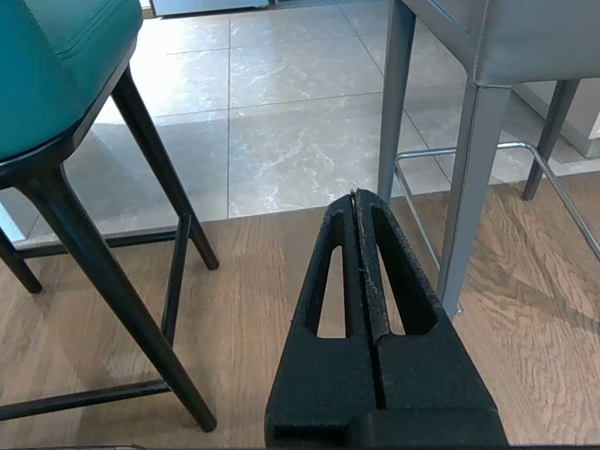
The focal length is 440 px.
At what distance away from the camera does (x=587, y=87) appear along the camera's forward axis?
1.076m

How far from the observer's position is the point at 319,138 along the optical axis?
1367mm

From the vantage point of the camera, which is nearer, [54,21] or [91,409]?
[54,21]

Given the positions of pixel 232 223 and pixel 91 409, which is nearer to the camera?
pixel 91 409

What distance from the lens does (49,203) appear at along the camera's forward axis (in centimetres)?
43.9

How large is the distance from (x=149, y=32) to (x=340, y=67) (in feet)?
3.412

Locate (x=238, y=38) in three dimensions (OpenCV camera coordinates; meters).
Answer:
(-0.287, -0.868, 2.029)

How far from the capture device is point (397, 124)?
35.59 inches

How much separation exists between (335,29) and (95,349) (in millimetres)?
1741

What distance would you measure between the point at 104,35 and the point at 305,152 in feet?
2.853

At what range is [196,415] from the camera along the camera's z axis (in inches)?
27.45

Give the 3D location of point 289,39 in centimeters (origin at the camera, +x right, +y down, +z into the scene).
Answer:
(-4.9, -84.6, 198.3)

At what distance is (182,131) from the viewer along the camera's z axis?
1441 mm

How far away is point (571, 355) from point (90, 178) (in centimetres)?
126.1

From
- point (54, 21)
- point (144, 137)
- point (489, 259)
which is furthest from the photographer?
point (489, 259)

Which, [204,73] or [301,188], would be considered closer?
[301,188]

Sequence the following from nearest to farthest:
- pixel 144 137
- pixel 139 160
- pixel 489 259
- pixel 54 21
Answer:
pixel 54 21 → pixel 144 137 → pixel 489 259 → pixel 139 160

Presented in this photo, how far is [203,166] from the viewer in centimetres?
129.0

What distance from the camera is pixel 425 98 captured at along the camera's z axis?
1.518 m

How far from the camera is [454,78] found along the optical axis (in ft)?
5.283

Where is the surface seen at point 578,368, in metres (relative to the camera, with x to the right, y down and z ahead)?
(0.501, 0.259, 0.756)

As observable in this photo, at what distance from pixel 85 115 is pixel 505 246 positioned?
0.886 m

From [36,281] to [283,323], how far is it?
21.57 inches
